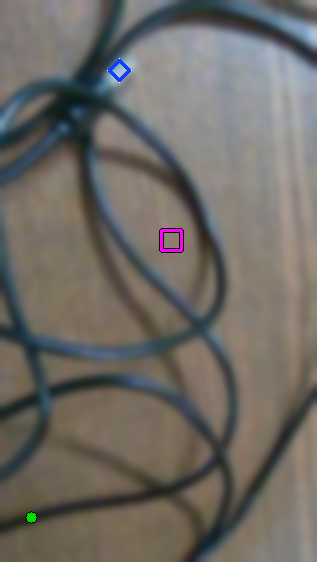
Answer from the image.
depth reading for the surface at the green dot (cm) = 23.2
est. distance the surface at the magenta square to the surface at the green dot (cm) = 11.1
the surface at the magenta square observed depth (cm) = 23.1
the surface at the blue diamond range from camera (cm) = 22.2
